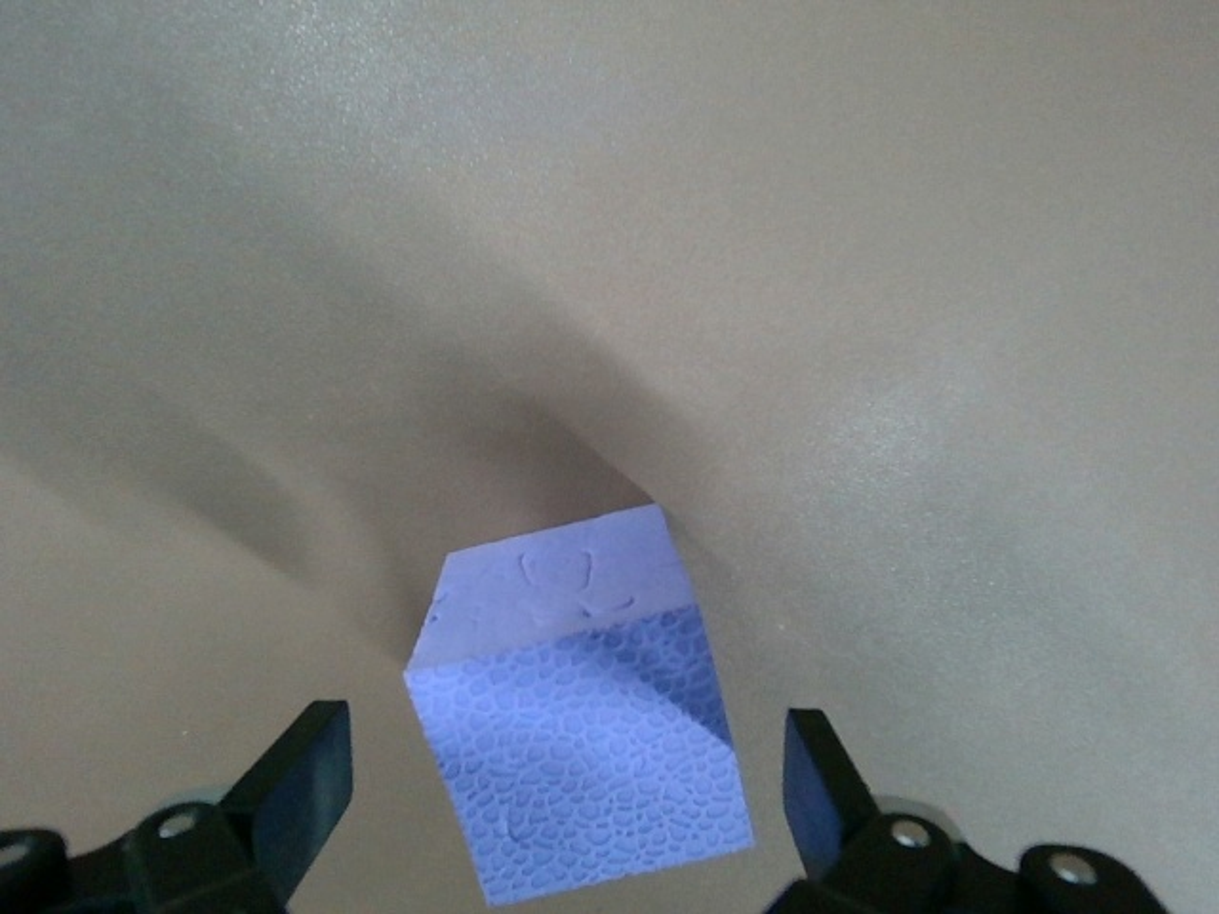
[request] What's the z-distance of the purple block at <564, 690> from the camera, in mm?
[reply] Somewhere near 145 mm.
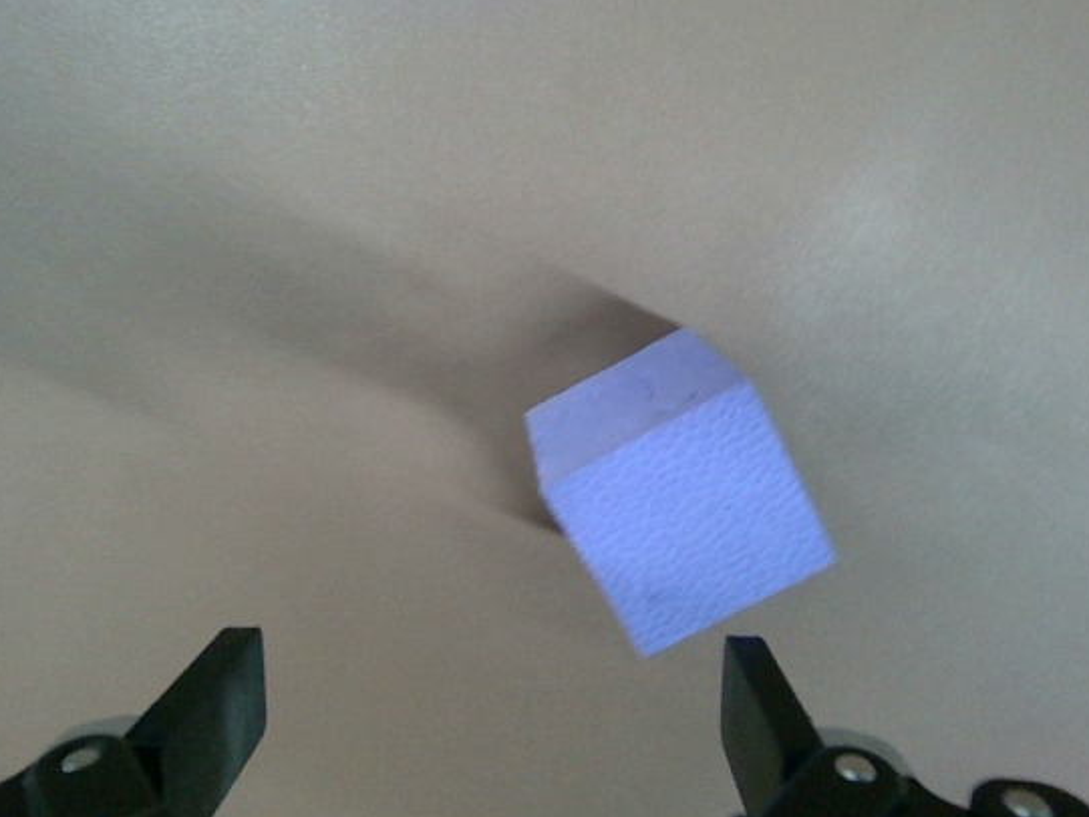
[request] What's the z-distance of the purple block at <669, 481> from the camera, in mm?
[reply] Somewhere near 201 mm.
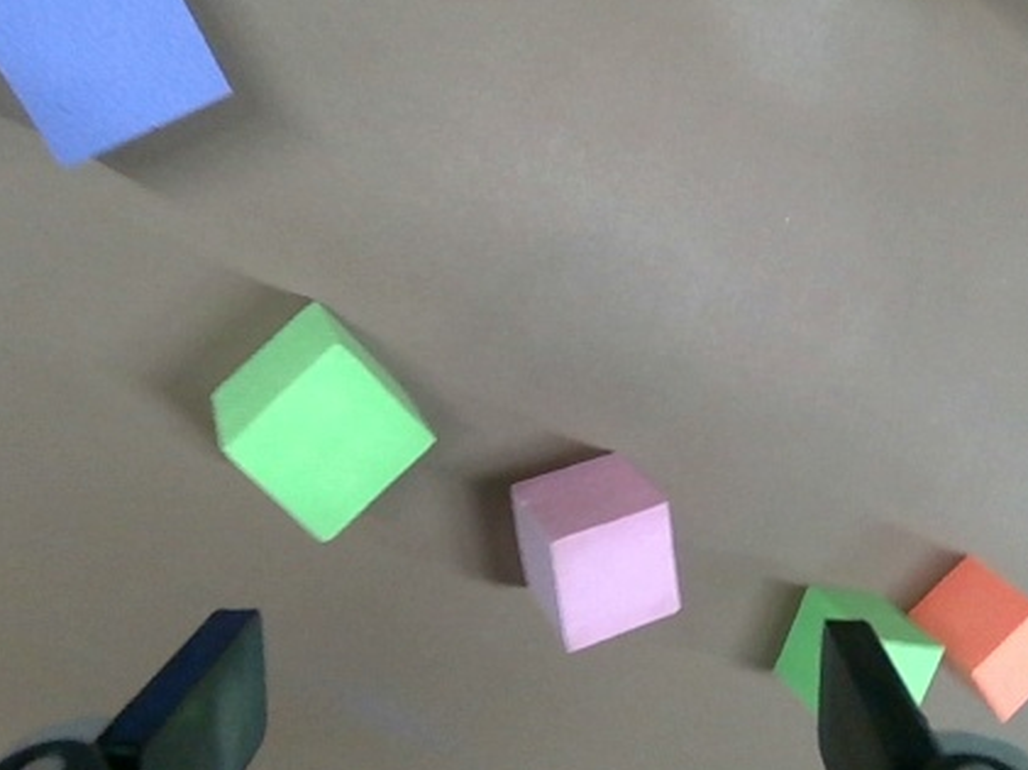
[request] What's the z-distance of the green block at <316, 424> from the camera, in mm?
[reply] Somewhere near 363 mm.
